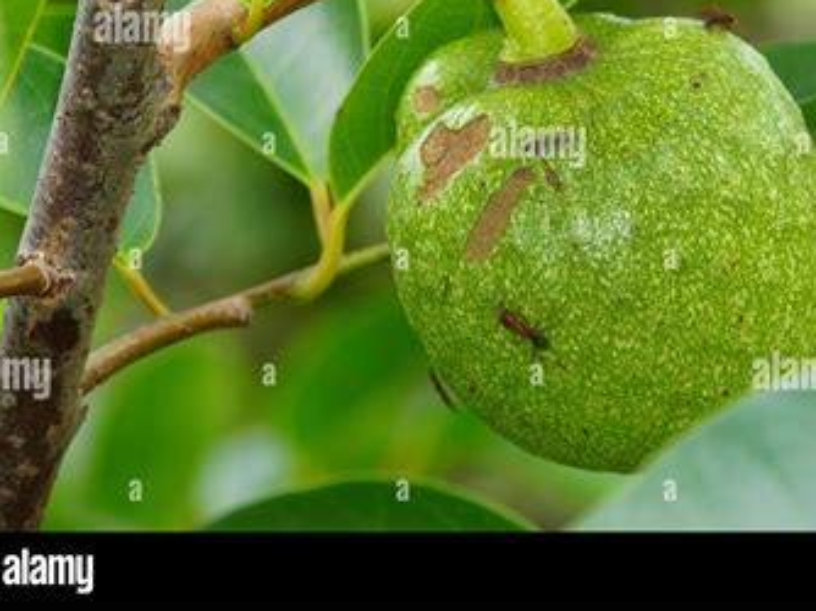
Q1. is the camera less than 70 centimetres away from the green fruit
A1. Yes.

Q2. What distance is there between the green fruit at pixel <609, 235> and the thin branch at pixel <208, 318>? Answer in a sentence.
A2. From the green fruit at pixel <609, 235> to the thin branch at pixel <208, 318> it is 8.4 centimetres.

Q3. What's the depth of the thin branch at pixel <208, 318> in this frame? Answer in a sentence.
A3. The camera's distance to the thin branch at pixel <208, 318> comes out to 53.3 centimetres.

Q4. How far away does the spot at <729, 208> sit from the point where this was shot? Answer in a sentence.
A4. From the viewpoint of this photo, the spot at <729, 208> is 49.7 centimetres away.

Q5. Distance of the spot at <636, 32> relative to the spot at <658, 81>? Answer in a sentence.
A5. The 3D distance between the spot at <658, 81> and the spot at <636, 32> comes to 2.1 centimetres.

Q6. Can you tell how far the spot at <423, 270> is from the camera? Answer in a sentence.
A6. The distance from the camera to the spot at <423, 270> is 51.1 centimetres.

